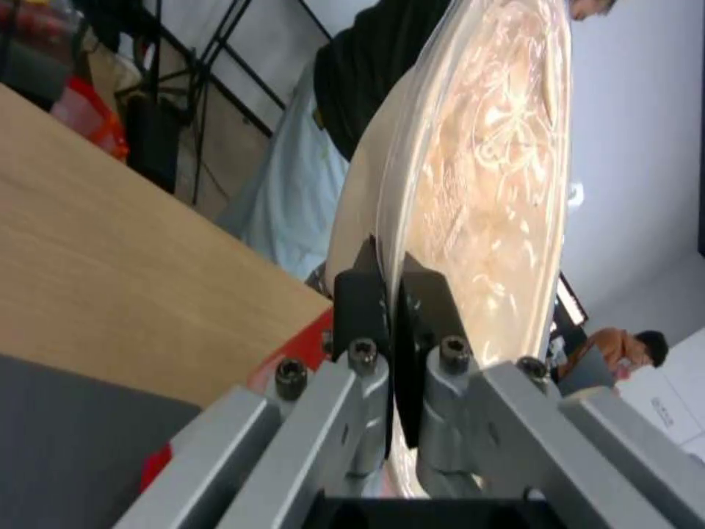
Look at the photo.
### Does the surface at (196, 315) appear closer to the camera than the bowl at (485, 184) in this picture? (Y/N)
N

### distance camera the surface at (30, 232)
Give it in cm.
37.3 centimeters, roughly.

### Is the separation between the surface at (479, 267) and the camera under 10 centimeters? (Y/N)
N

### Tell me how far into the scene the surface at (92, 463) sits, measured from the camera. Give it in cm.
32.1 centimeters from the camera.

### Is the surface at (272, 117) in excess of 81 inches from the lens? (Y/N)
Y

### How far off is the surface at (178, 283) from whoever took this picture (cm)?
49.9 centimeters.

